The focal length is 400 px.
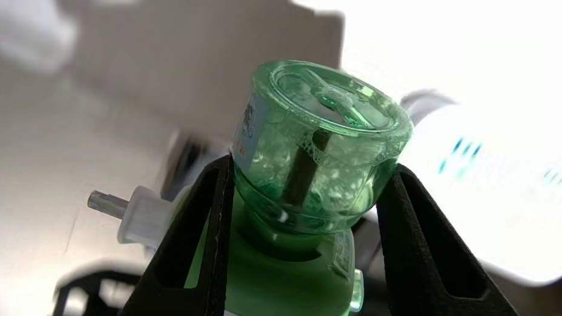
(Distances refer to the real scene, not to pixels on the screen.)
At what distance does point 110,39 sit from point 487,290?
0.651ft

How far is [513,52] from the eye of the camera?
0.223 metres

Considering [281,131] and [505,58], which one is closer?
[281,131]

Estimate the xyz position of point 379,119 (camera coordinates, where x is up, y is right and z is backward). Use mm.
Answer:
(11, 28, -117)

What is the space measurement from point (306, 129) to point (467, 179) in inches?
6.47

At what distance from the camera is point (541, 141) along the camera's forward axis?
25.1 cm

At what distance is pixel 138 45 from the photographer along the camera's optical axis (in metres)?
0.206

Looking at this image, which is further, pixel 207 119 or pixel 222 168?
pixel 207 119

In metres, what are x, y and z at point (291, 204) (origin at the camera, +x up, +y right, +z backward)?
(-0.014, 0.003, -0.115)

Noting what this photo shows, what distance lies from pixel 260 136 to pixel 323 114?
0.019 m

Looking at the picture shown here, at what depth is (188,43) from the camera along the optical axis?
0.208m

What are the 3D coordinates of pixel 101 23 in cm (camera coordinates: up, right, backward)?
(6.7, -9.0, -19.9)

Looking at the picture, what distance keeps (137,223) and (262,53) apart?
117 millimetres

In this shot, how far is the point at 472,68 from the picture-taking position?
22.6 centimetres

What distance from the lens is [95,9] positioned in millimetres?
196

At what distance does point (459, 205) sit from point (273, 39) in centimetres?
17.0

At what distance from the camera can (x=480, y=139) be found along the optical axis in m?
0.218

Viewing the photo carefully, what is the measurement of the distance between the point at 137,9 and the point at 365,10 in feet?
0.372

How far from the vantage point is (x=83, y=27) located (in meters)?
0.199

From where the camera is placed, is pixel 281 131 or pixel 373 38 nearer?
pixel 281 131

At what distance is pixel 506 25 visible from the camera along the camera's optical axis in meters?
0.216
